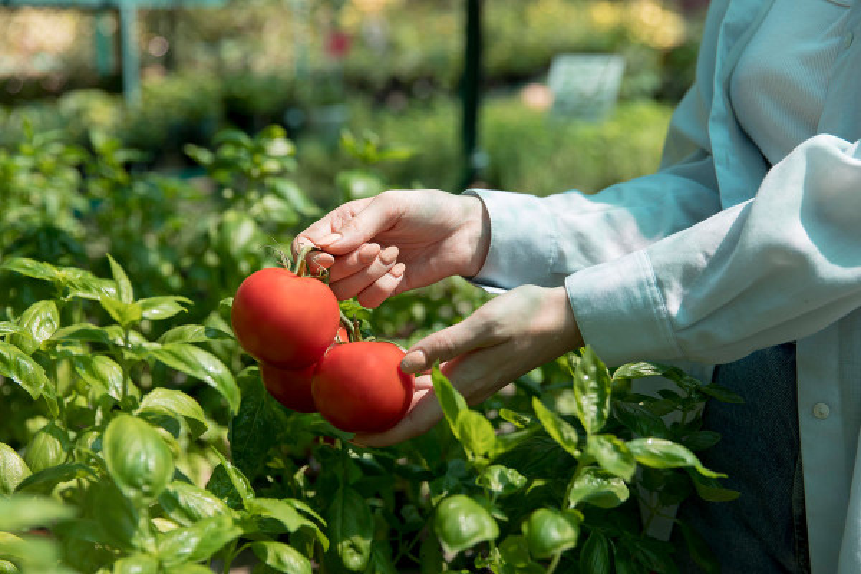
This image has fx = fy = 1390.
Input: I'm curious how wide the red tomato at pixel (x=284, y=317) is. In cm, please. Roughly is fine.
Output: 7 centimeters
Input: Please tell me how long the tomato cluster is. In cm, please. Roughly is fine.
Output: 14 centimeters
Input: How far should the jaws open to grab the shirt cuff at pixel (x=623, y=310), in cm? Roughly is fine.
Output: 8 centimeters
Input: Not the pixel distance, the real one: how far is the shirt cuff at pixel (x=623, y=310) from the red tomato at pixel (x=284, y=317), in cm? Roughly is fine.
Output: 23 centimeters
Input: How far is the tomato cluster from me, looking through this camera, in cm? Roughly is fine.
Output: 97 centimeters
